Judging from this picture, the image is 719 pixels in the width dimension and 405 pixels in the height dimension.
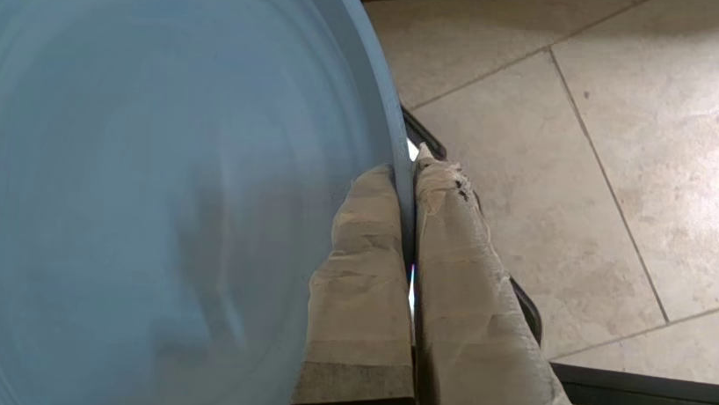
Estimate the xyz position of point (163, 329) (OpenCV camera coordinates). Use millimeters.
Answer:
(-62, 41, 180)

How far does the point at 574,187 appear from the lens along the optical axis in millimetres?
635

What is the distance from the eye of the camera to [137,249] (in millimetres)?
183

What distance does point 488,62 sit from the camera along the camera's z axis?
66.8 centimetres

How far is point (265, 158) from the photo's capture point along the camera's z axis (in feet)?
0.548

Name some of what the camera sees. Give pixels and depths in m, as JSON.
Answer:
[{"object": "floor tiles", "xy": [674, 153], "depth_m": 0.594}, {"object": "plate", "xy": [119, 189], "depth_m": 0.185}]

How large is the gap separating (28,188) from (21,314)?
0.043m

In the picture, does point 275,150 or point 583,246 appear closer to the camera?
point 275,150

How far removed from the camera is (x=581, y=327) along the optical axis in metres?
0.636

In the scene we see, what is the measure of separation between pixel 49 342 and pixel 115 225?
0.047 m

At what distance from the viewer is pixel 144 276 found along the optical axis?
0.600 ft

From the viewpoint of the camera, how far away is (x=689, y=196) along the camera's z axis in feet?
1.936

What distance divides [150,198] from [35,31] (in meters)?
0.066

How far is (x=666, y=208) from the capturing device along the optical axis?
59.9 cm

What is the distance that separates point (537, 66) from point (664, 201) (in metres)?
0.202

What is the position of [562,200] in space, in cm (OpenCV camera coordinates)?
(23.2, -0.2, 64.1)

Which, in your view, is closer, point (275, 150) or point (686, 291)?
point (275, 150)
